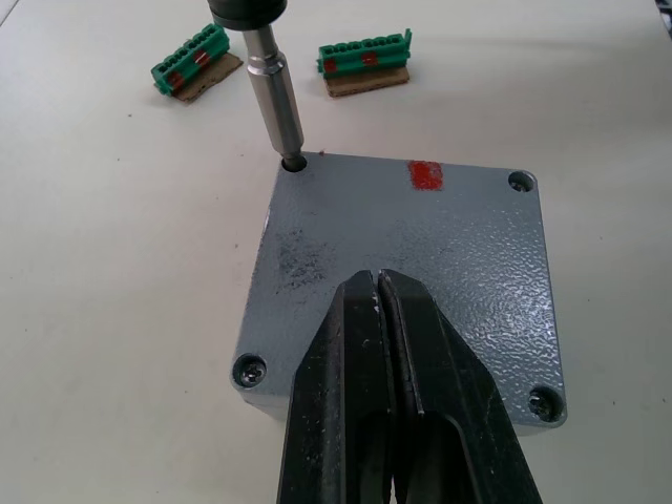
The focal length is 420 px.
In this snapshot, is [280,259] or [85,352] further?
[85,352]

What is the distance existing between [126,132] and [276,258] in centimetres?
13.2

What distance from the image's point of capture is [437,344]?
6.8cm

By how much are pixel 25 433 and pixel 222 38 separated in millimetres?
184

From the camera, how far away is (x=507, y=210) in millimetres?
111

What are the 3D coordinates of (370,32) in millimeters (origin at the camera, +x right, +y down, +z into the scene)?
(18, -119, 221)

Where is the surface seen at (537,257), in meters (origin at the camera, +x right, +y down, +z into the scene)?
(0.051, 0.002, 0.104)

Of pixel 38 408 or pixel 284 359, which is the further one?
pixel 38 408

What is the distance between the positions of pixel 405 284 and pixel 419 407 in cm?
3.5

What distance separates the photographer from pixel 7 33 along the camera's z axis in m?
0.222

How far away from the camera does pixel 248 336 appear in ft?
0.306

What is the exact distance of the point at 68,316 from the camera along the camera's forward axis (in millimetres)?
145

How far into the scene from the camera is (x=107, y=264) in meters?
0.155

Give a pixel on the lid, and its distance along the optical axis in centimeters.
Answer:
[411,252], 10.4 centimeters

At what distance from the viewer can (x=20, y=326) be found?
0.472 ft

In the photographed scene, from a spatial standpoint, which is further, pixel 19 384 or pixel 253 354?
pixel 19 384

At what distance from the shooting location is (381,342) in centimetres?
6.9
